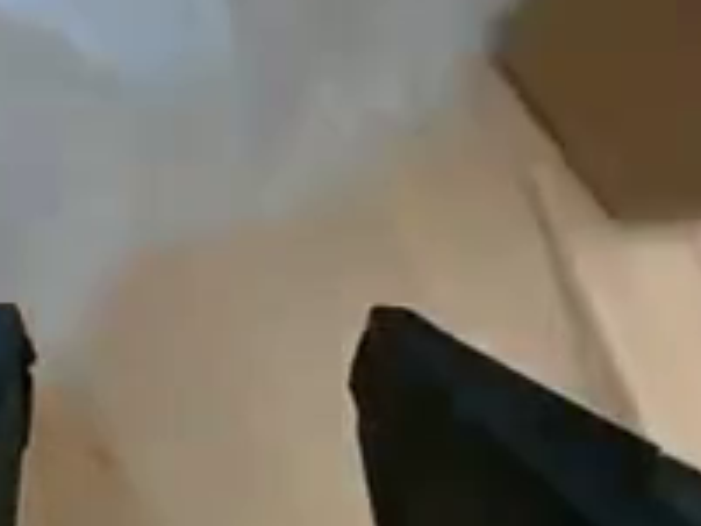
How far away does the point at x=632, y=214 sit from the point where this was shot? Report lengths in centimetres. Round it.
31 cm

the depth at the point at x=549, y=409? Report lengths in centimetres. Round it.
9 cm

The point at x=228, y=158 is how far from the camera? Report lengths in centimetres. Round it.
26 cm

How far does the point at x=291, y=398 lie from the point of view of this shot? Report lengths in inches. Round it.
10 in

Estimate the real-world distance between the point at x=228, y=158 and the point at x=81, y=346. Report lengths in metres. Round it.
0.06 m

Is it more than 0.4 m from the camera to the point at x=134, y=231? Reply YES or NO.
NO

